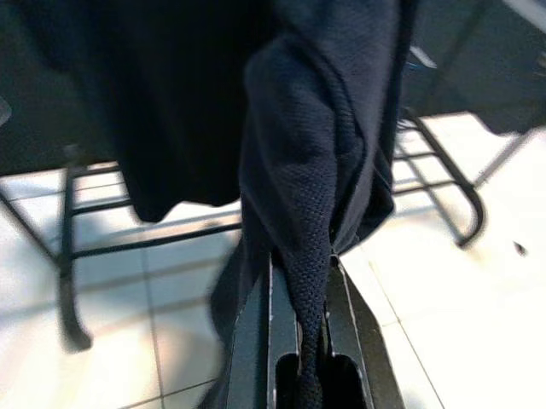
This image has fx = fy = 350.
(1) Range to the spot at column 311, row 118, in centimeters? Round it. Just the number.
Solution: 8
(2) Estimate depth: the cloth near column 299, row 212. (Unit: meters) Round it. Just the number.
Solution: 0.08
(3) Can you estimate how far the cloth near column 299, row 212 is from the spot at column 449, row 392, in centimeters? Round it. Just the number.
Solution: 79
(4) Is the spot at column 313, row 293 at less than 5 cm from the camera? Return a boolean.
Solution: False
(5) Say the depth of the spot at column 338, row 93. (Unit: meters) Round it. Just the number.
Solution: 0.09
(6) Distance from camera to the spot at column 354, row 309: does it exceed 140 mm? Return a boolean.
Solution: False
